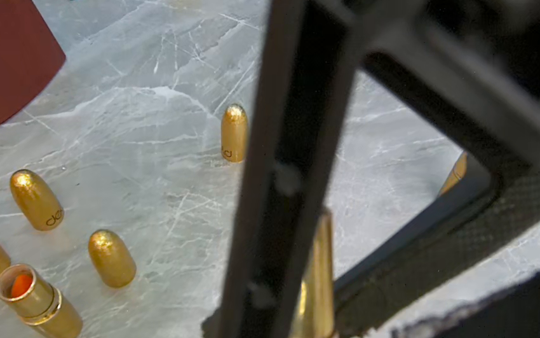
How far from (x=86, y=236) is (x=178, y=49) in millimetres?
167

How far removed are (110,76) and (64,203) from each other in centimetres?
10.9

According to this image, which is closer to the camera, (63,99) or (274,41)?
(274,41)

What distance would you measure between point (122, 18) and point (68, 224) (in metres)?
0.190

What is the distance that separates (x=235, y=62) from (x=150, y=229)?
15.3 cm

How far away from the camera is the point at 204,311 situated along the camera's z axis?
24.0 cm

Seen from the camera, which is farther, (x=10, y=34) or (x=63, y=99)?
(x=63, y=99)

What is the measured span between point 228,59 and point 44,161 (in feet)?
0.507

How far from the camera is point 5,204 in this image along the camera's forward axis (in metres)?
0.275

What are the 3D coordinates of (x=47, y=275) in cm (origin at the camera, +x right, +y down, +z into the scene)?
(-12.7, 5.8, 24.9)

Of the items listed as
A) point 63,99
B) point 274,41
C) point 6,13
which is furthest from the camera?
point 63,99

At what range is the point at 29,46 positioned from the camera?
31.5 cm

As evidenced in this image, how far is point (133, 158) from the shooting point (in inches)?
11.77

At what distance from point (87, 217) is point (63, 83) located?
4.57 inches

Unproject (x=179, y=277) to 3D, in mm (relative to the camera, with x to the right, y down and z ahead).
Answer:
(-53, 60, 251)

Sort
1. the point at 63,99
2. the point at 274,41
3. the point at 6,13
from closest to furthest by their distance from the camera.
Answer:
1. the point at 274,41
2. the point at 6,13
3. the point at 63,99

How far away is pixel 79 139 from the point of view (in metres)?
0.306

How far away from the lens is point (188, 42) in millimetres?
369

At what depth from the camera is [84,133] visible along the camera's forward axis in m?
0.309

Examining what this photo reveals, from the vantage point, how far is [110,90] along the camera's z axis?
0.334 metres

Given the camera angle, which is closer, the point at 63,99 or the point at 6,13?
the point at 6,13

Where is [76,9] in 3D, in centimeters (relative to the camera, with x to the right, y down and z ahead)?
(-16.4, -12.6, 38.6)

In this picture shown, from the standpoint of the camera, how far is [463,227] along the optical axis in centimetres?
8.4
